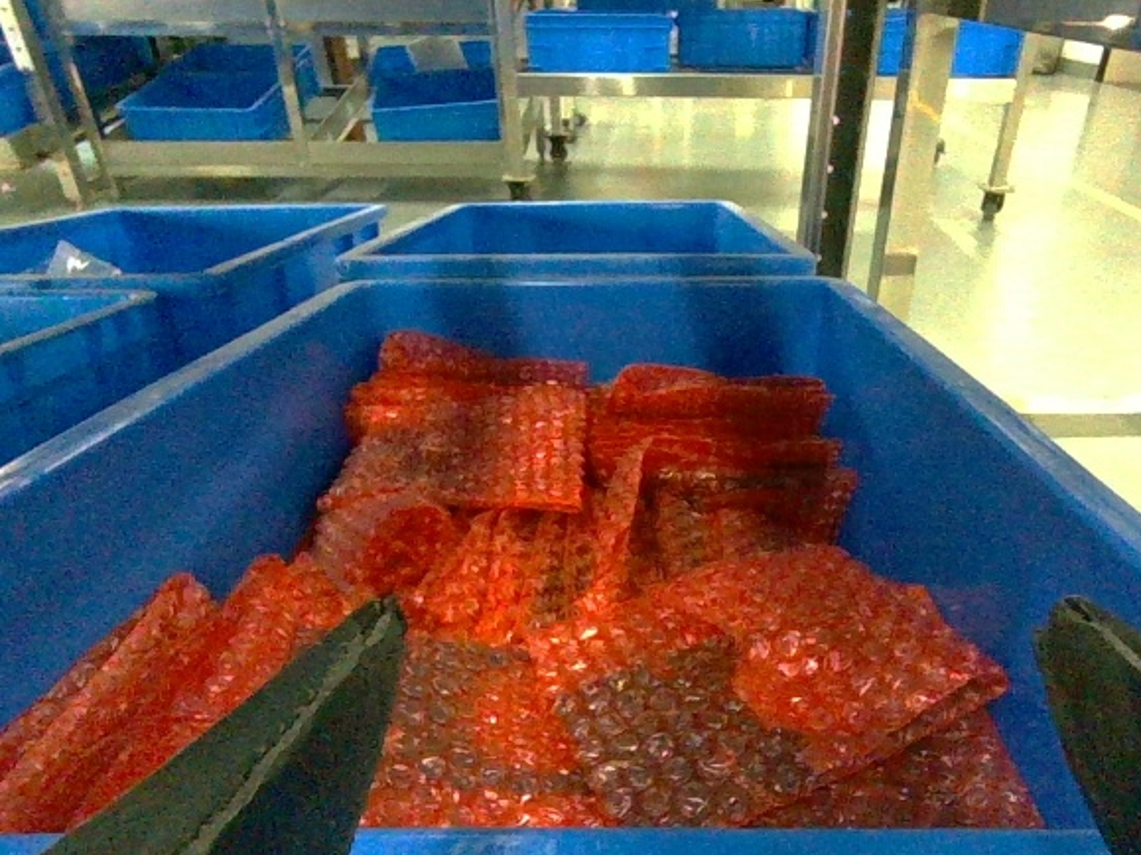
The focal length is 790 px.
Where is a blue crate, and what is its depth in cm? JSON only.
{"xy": [536, 237], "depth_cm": 97.6}
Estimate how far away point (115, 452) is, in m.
0.287
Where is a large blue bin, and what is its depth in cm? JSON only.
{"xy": [229, 266], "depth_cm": 59.6}
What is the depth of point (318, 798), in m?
0.079
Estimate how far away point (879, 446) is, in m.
0.412
